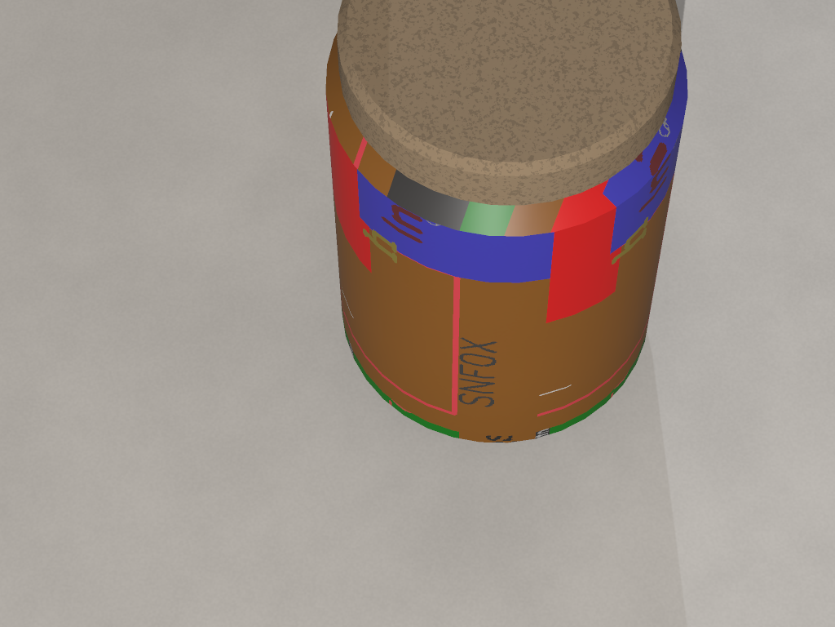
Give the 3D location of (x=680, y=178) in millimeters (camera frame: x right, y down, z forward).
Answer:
(68, -35, 586)

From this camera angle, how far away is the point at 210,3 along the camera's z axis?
2.012 feet

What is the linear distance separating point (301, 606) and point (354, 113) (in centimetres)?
13.1

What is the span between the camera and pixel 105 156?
590mm

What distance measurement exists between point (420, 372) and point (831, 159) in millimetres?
137

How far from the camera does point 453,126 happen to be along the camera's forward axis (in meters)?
0.446

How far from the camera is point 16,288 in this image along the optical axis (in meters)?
0.571

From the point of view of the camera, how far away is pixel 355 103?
45.5cm

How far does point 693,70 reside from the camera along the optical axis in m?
0.602

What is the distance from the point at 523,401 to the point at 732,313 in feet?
0.236

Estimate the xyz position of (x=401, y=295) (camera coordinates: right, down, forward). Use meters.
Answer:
(-0.003, -0.004, 0.494)

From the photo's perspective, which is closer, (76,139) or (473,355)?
(473,355)

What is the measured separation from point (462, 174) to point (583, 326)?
0.228 feet

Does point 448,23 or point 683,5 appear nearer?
point 448,23

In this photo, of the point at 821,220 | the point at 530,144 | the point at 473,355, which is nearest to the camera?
the point at 530,144

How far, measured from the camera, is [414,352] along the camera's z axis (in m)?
0.514

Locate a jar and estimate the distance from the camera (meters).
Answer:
(501, 201), 0.452 meters

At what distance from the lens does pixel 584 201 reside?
0.458 meters
